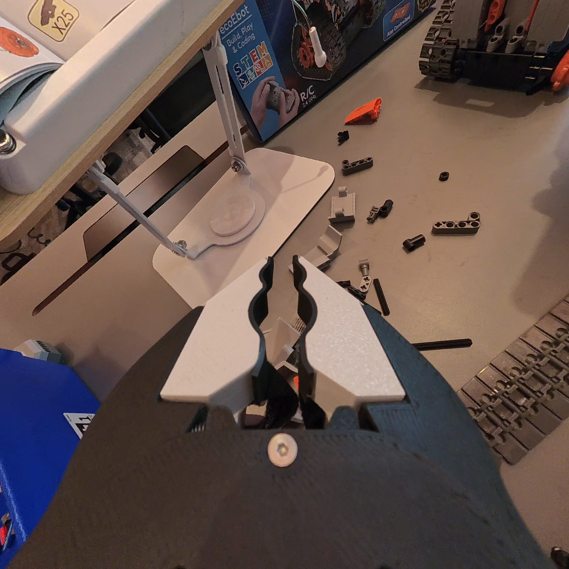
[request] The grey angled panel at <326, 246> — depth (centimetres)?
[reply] About 22.4 centimetres.
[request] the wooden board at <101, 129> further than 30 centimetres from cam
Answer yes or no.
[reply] no
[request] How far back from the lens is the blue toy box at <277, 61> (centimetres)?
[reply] It's 29.3 centimetres away.
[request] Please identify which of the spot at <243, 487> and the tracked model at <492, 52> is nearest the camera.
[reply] Pretty sure it's the spot at <243, 487>.
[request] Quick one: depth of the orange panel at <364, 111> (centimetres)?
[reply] Around 28.3 centimetres.
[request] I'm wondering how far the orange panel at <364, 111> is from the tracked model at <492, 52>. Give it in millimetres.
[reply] They're about 116 millimetres apart.
